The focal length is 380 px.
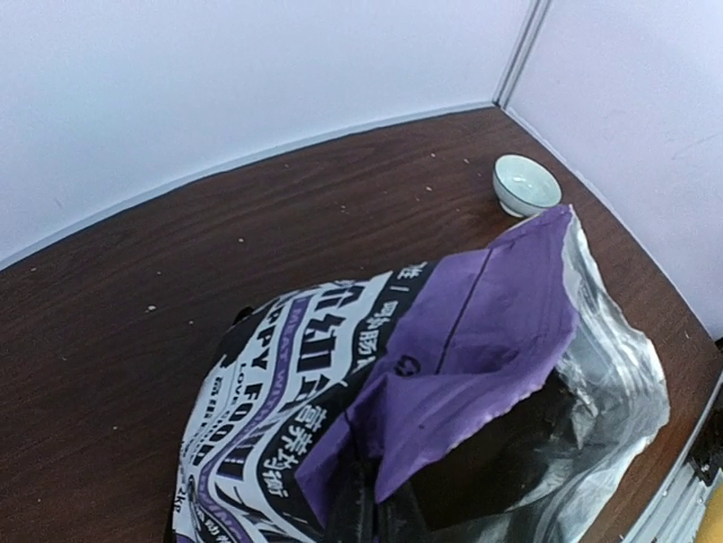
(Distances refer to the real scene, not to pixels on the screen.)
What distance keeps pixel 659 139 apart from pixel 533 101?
0.293m

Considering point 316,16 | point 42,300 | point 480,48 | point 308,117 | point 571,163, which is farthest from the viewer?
point 571,163

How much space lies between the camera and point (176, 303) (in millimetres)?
394

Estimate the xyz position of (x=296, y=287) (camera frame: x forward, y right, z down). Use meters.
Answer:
(0.429, -0.085, 0.006)

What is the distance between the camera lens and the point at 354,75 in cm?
54.1

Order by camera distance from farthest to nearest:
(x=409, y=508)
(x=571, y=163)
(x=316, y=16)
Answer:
(x=571, y=163) > (x=316, y=16) > (x=409, y=508)

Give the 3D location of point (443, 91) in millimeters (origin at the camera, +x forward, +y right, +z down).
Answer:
(672, 142, -375)

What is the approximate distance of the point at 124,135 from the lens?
1.315 ft

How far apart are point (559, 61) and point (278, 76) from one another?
558mm

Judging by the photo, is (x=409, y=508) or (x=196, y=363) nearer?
(x=409, y=508)

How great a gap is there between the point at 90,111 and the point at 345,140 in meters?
0.388

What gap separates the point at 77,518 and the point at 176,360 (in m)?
0.208

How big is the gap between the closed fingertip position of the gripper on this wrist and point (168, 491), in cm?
31.1

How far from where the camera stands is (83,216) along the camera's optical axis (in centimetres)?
43.8

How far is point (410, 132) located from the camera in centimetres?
62.6

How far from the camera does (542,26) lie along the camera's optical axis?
60.3 cm

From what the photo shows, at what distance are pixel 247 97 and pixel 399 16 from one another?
26.4cm

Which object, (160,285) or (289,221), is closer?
(160,285)

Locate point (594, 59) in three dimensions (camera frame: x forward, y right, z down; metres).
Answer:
(0.551, 0.426, -0.425)

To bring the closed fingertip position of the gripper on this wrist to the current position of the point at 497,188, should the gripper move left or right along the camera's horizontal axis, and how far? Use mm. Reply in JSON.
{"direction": "right", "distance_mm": 182}

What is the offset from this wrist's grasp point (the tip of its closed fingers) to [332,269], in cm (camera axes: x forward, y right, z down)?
(35.7, -4.7, -6.8)

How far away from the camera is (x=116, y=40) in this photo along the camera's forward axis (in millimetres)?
303

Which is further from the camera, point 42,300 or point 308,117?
point 308,117

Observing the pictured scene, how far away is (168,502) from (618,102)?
2.937 ft

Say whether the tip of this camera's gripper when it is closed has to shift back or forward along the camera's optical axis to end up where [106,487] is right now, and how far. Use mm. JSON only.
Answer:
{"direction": "forward", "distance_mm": 182}

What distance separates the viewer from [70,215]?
1.399 ft

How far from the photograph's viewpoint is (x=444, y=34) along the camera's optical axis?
55.4 cm
